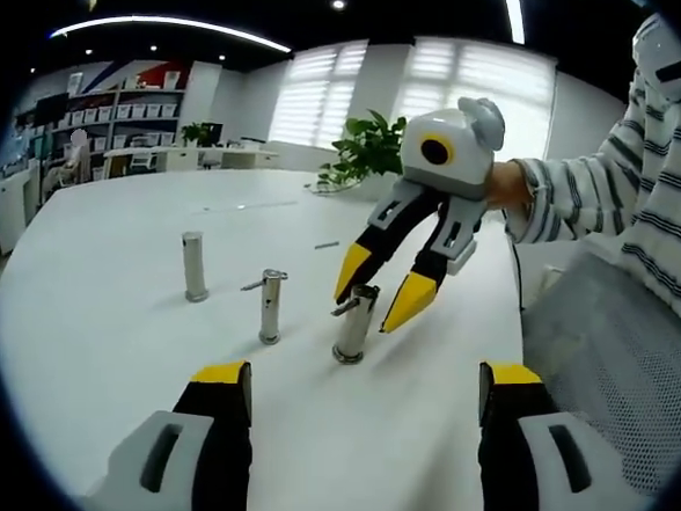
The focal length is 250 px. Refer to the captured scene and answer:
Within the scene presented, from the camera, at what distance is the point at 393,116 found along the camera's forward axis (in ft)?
8.04

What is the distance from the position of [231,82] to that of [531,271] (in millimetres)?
6155

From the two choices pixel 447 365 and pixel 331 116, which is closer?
pixel 447 365

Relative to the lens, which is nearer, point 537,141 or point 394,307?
point 394,307

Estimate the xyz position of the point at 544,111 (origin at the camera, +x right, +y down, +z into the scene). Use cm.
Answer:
(196.5, -144.6, 143.4)

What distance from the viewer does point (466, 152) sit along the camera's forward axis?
5.90 inches

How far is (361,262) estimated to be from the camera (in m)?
0.19

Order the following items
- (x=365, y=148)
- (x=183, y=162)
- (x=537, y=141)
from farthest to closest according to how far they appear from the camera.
(x=183, y=162)
(x=537, y=141)
(x=365, y=148)

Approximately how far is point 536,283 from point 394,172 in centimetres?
204.0

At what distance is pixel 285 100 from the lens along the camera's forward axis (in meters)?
3.48

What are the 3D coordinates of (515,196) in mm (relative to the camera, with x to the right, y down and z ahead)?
(185, -64, 205)

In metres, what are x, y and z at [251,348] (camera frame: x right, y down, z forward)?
(-0.073, 0.074, 0.179)

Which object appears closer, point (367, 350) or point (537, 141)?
point (367, 350)

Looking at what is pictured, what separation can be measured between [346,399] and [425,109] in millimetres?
2812

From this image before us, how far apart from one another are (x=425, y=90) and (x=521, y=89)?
1.09 m

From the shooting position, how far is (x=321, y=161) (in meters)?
3.19

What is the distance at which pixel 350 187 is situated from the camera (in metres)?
0.90

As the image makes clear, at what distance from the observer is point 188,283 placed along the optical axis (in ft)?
0.66

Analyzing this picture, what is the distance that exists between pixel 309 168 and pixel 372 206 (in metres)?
2.80

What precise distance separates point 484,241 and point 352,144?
0.60 metres

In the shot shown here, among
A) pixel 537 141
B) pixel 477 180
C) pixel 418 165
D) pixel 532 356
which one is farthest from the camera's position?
pixel 537 141

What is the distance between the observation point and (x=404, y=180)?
21.8 cm

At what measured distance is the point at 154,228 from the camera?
1.056 ft
